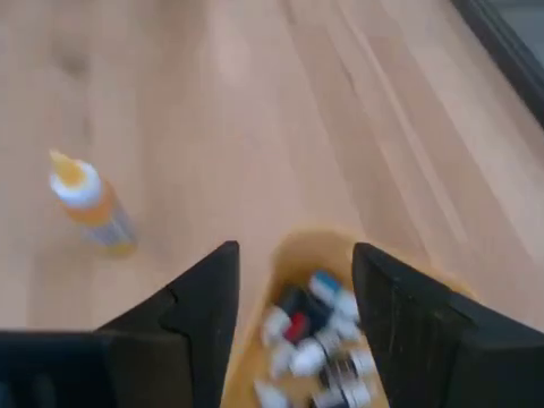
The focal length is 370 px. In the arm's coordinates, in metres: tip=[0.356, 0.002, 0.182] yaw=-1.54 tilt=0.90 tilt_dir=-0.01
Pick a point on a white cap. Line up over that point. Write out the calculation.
White cap: at (265, 389)
Spot straight below the gripper: (263, 359)
Offset right in the image ≈ 0.000 m
Offset up in the image ≈ -0.020 m
Image right, in the arm's axes = (cos(yaw), sin(yaw)) = (cos(-1.54), sin(-1.54)) = (0.031, -1.000)
Image up, in the arm's axes = (-sin(yaw), cos(yaw)) = (1.000, 0.031)
Move = offset right * image right + offset up * image up = 0.000 * (0.031, -1.000) + (-0.020) * (1.000, 0.031) = (-0.020, -0.001) m
Target = tip + move = (0.356, 0.002) + (-0.020, -0.001) = (0.336, 0.001) m
Distance to move = sqrt((-0.020)^2 + (-0.001)^2) = 0.02002 m
Lined up before the move (within 0.02 m)? 0.02002 >= 0.02, so no
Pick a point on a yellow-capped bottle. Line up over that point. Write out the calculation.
Yellow-capped bottle: at (84, 192)
Spot straight below the gripper: (263, 359)
Offset right in the image ≈ -0.118 m
Offset up in the image ≈ 0.086 m
Image right, in the arm's axes = (cos(yaw), sin(yaw)) = (cos(-1.54), sin(-1.54)) = (0.031, -1.000)
Image up, in the arm's axes = (-sin(yaw), cos(yaw)) = (1.000, 0.031)
Move = offset right * image right + offset up * image up = -0.118 * (0.031, -1.000) + 0.086 * (1.000, 0.031) = (0.082, 0.121) m
Target = tip + move = (0.356, 0.002) + (0.082, 0.121) = (0.438, 0.123) m
Distance to move = sqrt(0.082^2 + 0.121^2) = 0.146 m
Lined up before the move (within 0.02 m)? 0.146 >= 0.02, so no
